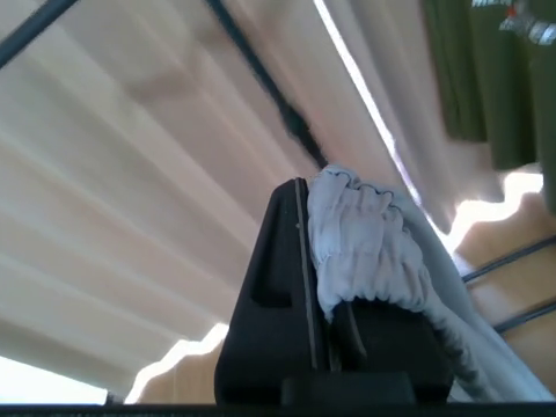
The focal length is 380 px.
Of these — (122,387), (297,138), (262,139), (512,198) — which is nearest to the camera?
(297,138)

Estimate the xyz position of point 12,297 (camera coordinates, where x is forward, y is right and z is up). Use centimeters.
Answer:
(101.5, -72.1, -24.0)

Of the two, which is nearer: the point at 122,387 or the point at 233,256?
the point at 233,256

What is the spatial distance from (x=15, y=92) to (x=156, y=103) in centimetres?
25.0

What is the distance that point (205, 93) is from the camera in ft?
2.610

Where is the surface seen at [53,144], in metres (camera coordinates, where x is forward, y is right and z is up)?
(0.772, -0.461, 0.132)

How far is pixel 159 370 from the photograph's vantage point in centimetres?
150.1

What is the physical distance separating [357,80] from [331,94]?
66 mm

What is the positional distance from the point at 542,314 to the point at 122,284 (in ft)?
3.799

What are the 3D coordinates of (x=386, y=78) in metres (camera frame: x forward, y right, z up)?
(0.788, 0.226, 0.273)

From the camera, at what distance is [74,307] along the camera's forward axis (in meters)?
1.115

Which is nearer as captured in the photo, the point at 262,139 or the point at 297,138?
the point at 297,138

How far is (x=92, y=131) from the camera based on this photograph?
0.783m

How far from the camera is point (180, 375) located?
1.530 metres

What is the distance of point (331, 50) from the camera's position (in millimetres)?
739

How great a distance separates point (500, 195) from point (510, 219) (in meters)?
0.078

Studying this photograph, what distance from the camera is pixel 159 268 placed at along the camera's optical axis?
1.103 metres

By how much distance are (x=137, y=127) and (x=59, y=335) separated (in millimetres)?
788

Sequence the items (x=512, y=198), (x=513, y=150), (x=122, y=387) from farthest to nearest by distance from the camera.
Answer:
(x=122, y=387) → (x=512, y=198) → (x=513, y=150)

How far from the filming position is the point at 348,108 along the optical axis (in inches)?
33.46

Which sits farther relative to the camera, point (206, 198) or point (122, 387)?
point (122, 387)

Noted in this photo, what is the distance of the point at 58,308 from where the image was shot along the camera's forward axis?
1.099 metres

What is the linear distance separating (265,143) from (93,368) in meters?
1.066
